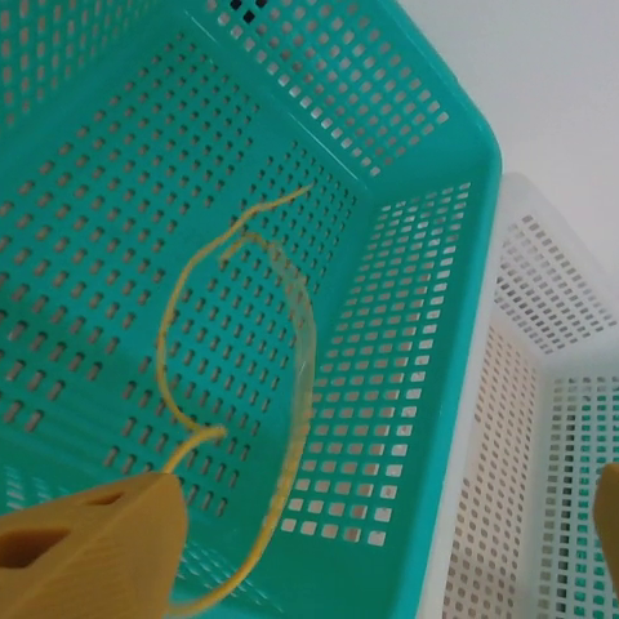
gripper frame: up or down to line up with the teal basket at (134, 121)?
up

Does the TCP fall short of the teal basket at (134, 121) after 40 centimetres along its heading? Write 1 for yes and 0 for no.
0

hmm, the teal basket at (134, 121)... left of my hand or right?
left

